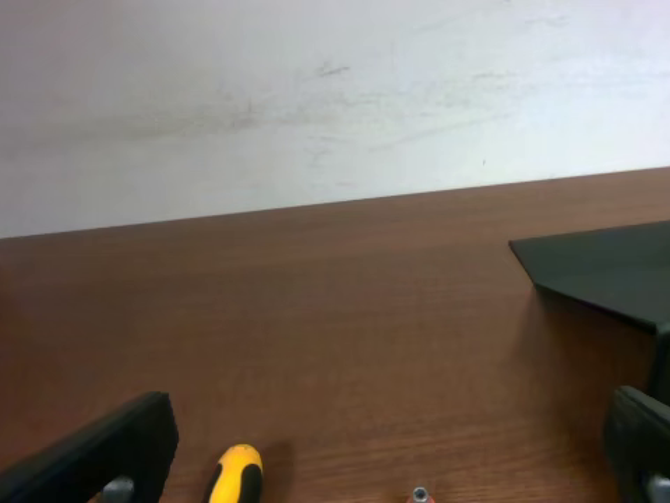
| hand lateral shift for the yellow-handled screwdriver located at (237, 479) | left: 8.1 cm |
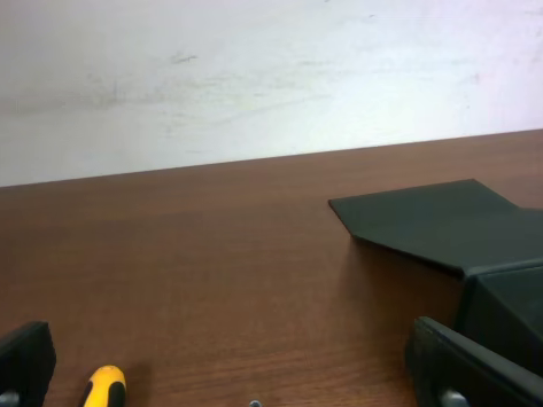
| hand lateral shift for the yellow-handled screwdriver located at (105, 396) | left: 8.1 cm |
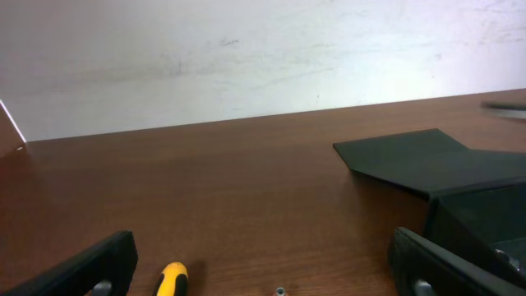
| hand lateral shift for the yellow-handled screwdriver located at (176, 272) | left: 8.2 cm |
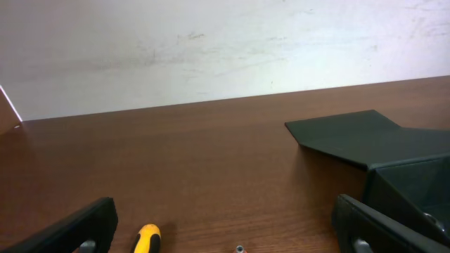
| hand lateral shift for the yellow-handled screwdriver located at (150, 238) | left: 8.0 cm |
